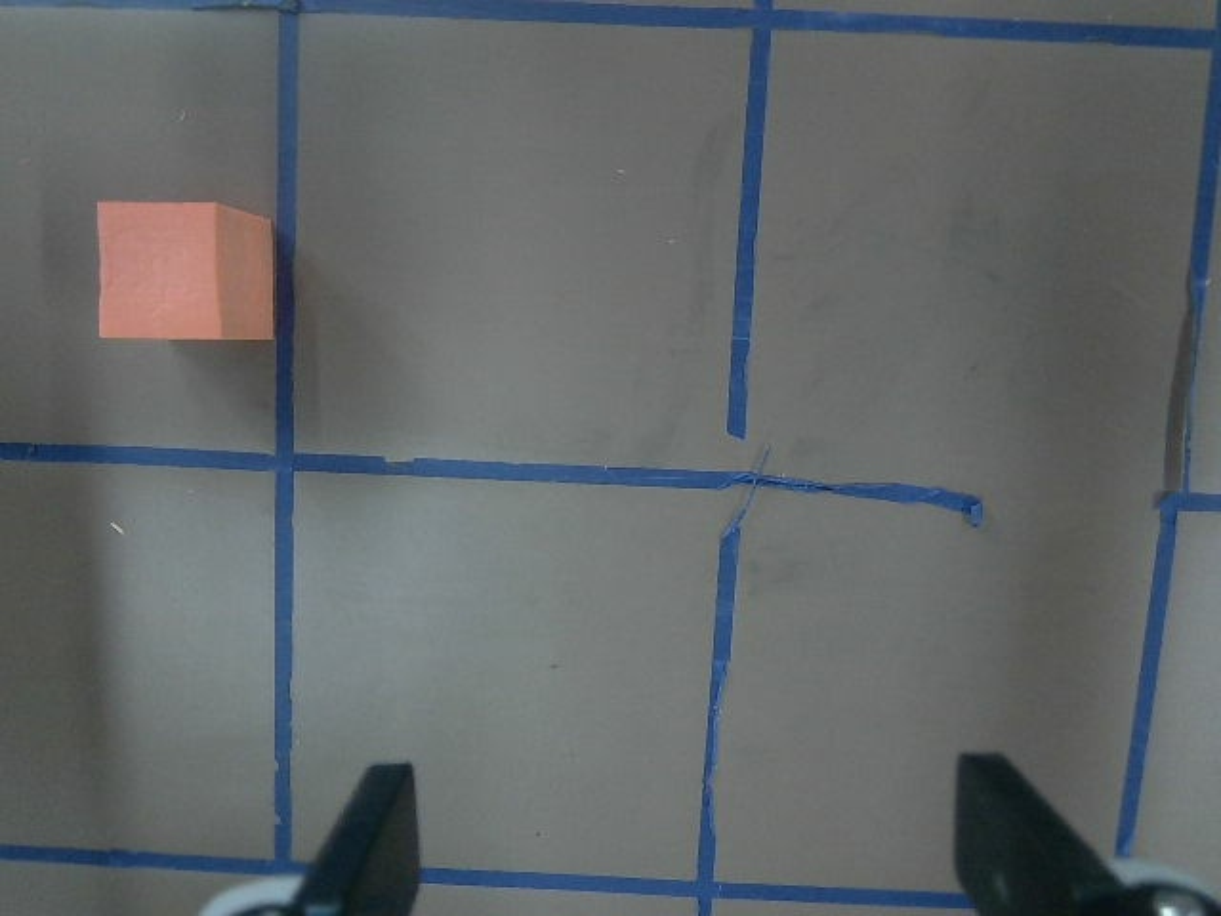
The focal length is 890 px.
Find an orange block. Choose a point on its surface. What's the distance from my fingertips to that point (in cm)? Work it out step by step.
Where the fingertips would meet: at (680, 780), depth ~ 16.0 cm
Orange block: at (184, 266), depth ~ 41.1 cm
Forward = object depth - fingertip depth = 41.1 - 16.0 = 25.1 cm
Right of the fingertips ~ -21.1 cm
Down from the fingertips ~ -14.8 cm
Straight-line distance = sqrt(forward**2 + right**2 + down**2) = sqrt(25.1**2 + (-21.1)**2 + (-14.8)**2) = 36.0 cm
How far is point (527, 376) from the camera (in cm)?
47.3
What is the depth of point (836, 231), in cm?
46.2
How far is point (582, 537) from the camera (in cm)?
48.3
